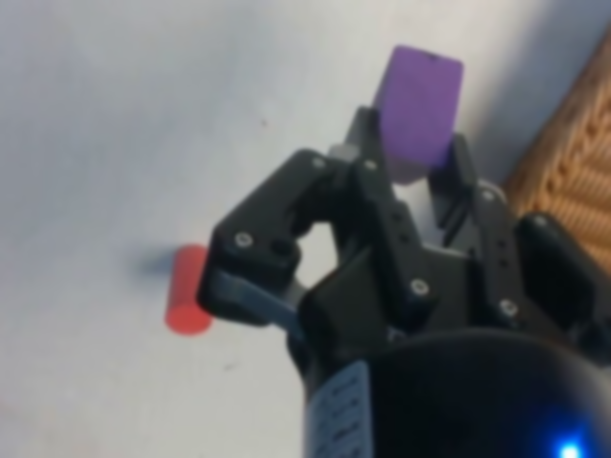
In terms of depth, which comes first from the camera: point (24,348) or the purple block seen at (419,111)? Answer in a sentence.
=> Of the purple block seen at (419,111) and point (24,348), the one nearer the lens is the purple block seen at (419,111).
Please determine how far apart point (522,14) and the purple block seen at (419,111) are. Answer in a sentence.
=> The distance separating point (522,14) and the purple block seen at (419,111) is roughly 15.8 centimetres.
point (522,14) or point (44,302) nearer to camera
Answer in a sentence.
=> Between point (522,14) and point (44,302), the one closer to the camera is point (522,14).
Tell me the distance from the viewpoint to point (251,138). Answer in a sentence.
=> Point (251,138) has a depth from the camera of 39.4 centimetres.
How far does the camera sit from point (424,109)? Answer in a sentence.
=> The photo places point (424,109) at a depth of 23.8 centimetres.
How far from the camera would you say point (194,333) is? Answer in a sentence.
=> The distance between the lens and point (194,333) is 40.8 centimetres.
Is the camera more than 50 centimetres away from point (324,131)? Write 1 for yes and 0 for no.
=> 0
